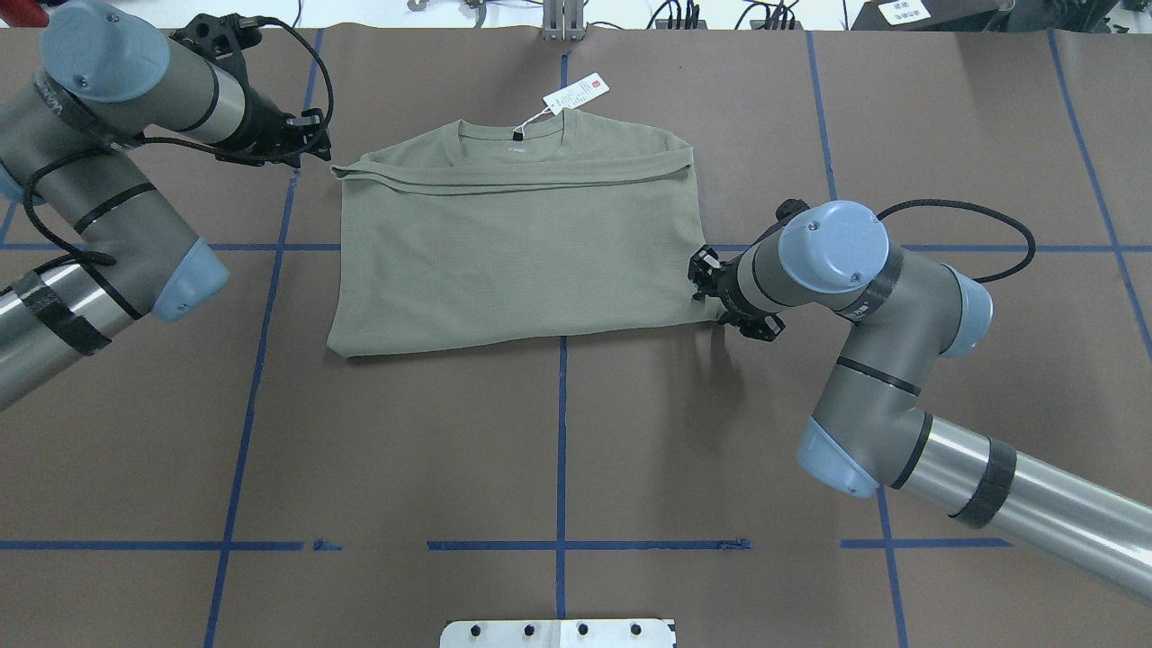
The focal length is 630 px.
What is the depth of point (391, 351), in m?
0.831
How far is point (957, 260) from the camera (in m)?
0.898
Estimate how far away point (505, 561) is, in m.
0.749
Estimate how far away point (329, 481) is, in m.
0.782
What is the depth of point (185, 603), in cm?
73.2
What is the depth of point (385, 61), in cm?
102.0
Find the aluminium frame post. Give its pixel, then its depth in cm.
(562, 20), 99.1 cm
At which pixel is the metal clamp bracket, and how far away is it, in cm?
(480, 6), 118.9 cm
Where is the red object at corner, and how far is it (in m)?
(17, 13), 1.119 m
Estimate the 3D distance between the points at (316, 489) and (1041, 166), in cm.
113.3
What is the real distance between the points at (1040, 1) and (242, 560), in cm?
156.8
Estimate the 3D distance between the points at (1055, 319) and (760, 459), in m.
0.465
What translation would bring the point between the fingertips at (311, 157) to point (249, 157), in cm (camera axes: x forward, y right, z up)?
-13.5, -1.0, -3.6
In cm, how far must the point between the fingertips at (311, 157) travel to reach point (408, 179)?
14.4
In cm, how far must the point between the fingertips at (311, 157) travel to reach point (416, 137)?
18.9
